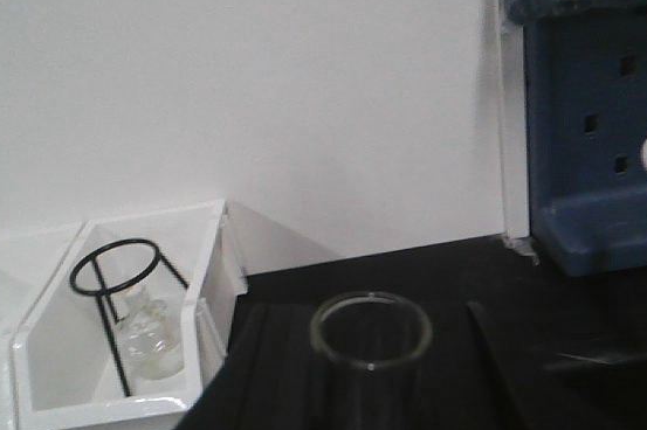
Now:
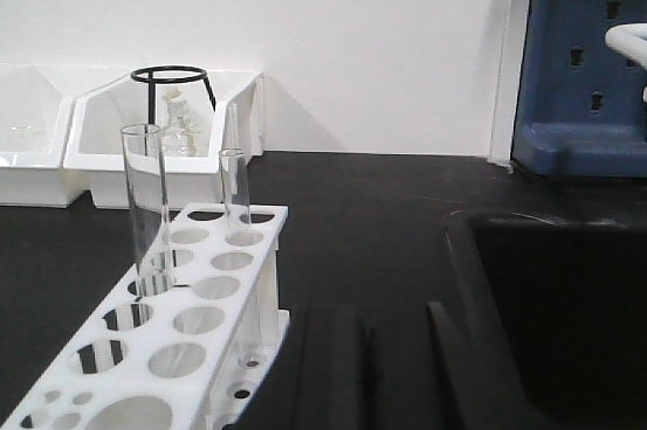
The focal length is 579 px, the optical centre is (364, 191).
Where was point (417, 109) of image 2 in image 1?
[413, 202]
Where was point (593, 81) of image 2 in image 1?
[615, 143]
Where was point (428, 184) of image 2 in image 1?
[446, 307]
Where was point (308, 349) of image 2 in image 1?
on the gripper
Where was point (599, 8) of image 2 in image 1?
[611, 67]
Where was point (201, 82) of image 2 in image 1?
[160, 265]
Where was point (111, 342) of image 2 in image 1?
out of view
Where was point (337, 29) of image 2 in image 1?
[302, 139]
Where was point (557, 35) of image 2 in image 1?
[565, 104]
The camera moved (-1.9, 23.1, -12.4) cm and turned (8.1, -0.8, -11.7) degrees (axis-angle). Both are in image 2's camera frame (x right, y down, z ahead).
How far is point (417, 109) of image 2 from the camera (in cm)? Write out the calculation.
Match in image 1: (413, 202)
Lens distortion: small
With the camera's turn undone = (413, 202) rotated by (-8.1, 0.8, 11.7) degrees = (410, 295)
Parallax in y = 295 − 109 = 186 px
Pixels from centre = 295 − 191 = 104 px
Depth = (focal length × move down − pixels from centre × move ahead) / parallax = (579 × 23.1 − 104 × (-12.4)) / 186 = (13374.9 − (-1289.6)) / 186 = 14664.5 / 186 = 78.8 cm
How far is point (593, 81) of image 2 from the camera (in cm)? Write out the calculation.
Match in image 1: (615, 143)
Lens distortion: small
With the camera's turn undone = (615, 143) rotated by (-8.1, 0.8, 11.7) degrees = (622, 278)
Parallax in y = 278 − 81 = 197 px
Pixels from centre = 278 − 191 = 87 px
Depth = (focal length × move down − pixels from centre × move ahead) / parallax = (579 × 23.1 − 87 × (-12.4)) / 197 = (13374.9 − (-1078.8)) / 197 = 14453.7 / 197 = 73.4 cm
